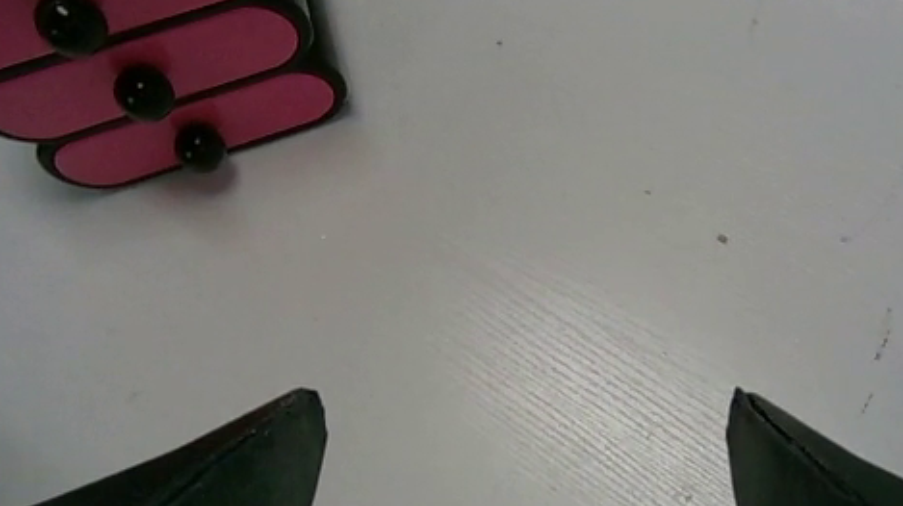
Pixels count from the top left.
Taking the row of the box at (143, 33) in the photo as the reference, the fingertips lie below it.
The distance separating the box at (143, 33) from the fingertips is 0.37 m.
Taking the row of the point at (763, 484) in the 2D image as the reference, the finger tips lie above it.
